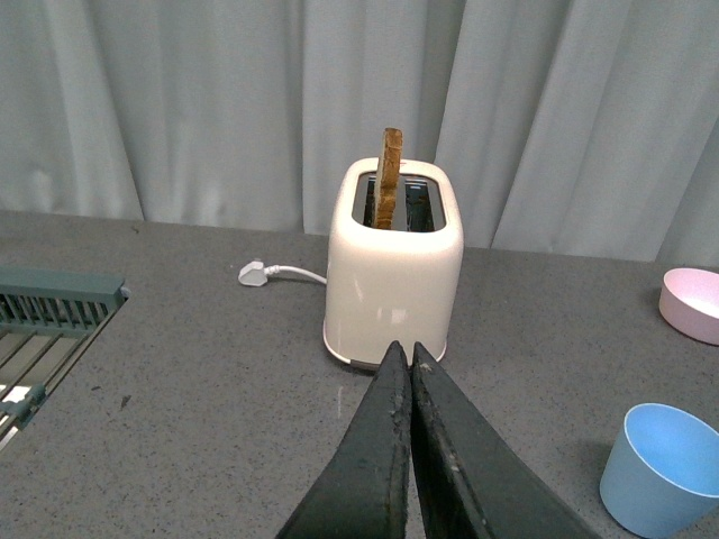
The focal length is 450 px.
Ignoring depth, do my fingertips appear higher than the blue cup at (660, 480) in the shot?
yes
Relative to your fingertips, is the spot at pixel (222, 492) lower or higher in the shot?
lower
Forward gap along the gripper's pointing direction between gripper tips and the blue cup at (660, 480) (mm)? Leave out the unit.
115
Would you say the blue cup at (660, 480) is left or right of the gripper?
right
